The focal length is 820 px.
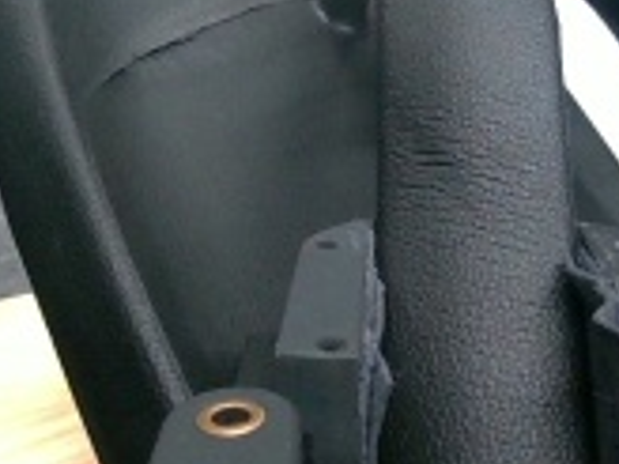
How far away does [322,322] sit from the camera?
0.265 ft

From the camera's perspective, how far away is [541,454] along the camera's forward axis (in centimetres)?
7.9

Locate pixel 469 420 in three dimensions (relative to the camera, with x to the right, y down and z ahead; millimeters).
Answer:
(16, 19, 81)

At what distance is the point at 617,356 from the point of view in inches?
3.07

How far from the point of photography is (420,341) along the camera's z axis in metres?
0.087

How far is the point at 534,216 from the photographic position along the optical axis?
93mm

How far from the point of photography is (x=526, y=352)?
3.32 inches

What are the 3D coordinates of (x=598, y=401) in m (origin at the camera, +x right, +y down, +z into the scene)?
(0.030, 0.018, 0.082)

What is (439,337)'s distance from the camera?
0.086 meters

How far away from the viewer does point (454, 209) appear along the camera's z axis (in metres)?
0.093

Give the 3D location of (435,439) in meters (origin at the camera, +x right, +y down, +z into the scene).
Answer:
(0.013, 0.021, 0.081)

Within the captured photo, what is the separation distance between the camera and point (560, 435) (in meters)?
0.080
